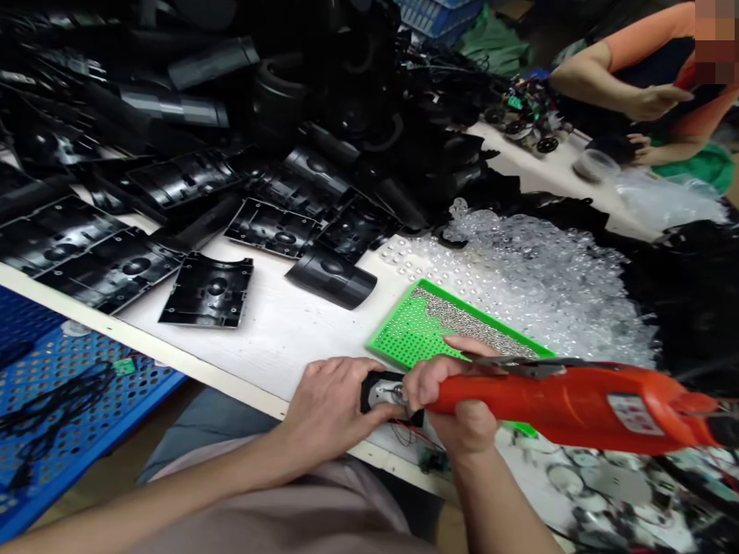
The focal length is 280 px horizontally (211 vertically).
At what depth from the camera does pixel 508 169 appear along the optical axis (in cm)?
74.0

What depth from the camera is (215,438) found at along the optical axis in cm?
37.4

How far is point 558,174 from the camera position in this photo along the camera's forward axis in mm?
766

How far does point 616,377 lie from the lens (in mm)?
130

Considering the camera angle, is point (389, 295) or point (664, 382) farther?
point (389, 295)

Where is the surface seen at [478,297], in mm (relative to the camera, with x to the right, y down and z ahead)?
(174, 44, 468)

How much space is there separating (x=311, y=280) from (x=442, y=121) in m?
0.455

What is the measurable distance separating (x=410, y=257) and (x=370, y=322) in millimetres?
157

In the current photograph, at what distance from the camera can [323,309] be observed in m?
0.370

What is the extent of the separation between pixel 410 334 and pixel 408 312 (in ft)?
0.129

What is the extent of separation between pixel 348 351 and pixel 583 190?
844 millimetres

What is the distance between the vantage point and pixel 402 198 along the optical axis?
421mm

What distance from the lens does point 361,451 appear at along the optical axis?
30.7 centimetres

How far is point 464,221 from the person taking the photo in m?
0.471

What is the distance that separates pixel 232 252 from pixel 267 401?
0.238m

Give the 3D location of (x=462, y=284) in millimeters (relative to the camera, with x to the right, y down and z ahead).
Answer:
(151, 16, 472)

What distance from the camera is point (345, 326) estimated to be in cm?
37.0

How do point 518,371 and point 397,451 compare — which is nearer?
point 518,371

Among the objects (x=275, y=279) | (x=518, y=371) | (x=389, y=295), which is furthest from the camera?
(x=389, y=295)

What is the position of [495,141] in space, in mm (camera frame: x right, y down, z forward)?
(320, -460, 730)

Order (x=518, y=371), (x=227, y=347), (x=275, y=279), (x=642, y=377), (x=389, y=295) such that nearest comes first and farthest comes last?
(x=642, y=377) → (x=518, y=371) → (x=227, y=347) → (x=275, y=279) → (x=389, y=295)

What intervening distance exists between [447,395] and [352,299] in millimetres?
189

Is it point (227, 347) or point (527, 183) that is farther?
point (527, 183)
